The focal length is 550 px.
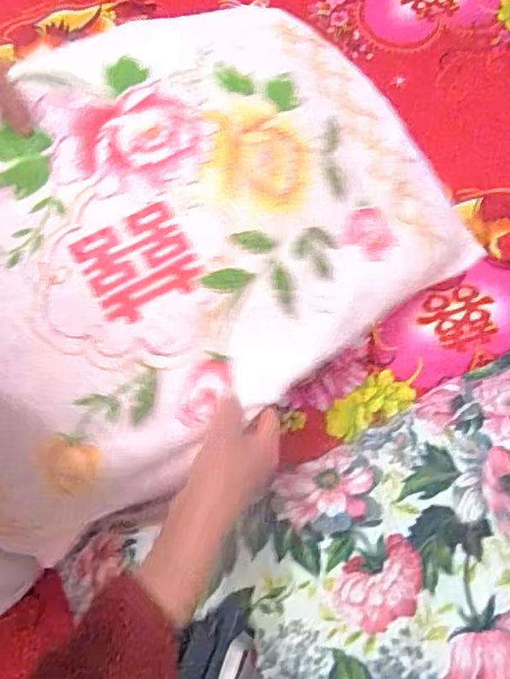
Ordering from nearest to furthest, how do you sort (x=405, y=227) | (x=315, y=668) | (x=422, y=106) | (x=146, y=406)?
(x=146, y=406) → (x=315, y=668) → (x=405, y=227) → (x=422, y=106)

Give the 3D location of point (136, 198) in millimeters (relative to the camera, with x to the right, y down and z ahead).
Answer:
(-106, -127, 484)

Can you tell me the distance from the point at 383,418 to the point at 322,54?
0.443m

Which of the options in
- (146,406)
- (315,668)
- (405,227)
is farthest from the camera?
(405,227)

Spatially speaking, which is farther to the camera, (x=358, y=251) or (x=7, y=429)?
(x=358, y=251)

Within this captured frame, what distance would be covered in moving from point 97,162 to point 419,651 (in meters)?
0.533

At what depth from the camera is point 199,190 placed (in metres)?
0.496

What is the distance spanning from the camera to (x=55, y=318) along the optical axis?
1.558 feet

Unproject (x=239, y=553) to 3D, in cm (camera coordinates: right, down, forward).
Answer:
(-1.3, 19.3, 55.2)

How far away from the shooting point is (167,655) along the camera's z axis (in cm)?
37.5

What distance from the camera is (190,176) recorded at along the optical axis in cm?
49.7

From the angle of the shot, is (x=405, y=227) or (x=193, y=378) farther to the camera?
(x=405, y=227)

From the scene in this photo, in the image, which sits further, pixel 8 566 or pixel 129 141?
pixel 8 566

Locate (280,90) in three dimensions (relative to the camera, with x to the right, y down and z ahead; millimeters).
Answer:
(28, -276, 574)

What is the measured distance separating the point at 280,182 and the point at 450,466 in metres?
0.342

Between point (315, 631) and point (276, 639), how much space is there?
3.5 centimetres

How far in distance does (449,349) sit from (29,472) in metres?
0.465

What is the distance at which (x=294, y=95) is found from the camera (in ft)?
1.898

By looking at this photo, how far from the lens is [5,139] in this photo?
0.482 metres

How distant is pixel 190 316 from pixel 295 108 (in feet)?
0.879

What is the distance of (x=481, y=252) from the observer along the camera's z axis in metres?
0.686

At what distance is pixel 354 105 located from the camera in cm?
62.6

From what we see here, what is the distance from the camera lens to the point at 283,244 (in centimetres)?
52.8
